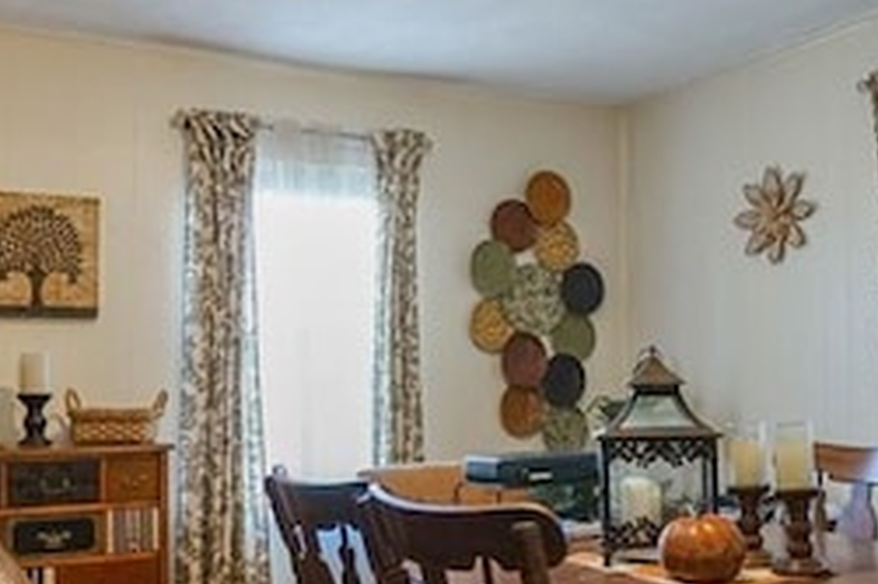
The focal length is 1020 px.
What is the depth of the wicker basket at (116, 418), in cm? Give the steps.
Edges: (64, 416), (164, 416)
Real size ≈ 33.6 cm
Apparent size = 164 − 64 = 100 px
Distance from the camera = focal length × real size ÷ apparent size = 1020 × 33.6 ÷ 100 = 342.7 cm
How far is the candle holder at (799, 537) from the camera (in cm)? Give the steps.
Edges: (797, 487), (803, 578)
Real size ≈ 19.6 cm
Apparent size = √((803 − 797)² + (578 − 487)²) = 91 px
Distance from the camera = focal length × real size ÷ apparent size = 1020 × 19.6 ÷ 91 = 219.7 cm
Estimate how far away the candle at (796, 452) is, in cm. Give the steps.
Edges: (790, 423), (795, 489)
Real size ≈ 14.2 cm
Apparent size = √((795 − 790)² + (489 − 423)²) = 66 px
Distance from the camera = focal length × real size ÷ apparent size = 1020 × 14.2 ÷ 66 = 219.5 cm
